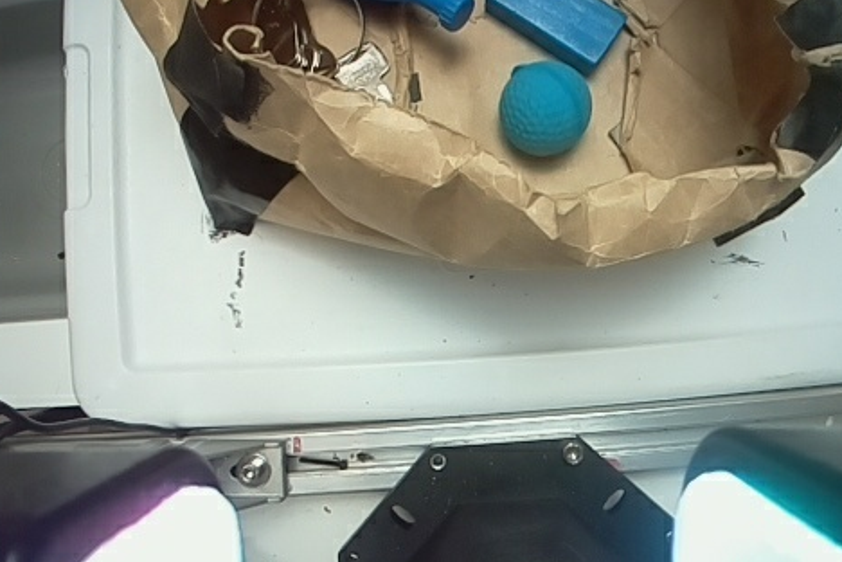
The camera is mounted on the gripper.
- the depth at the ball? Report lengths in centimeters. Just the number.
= 25
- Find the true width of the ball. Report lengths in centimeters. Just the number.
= 4
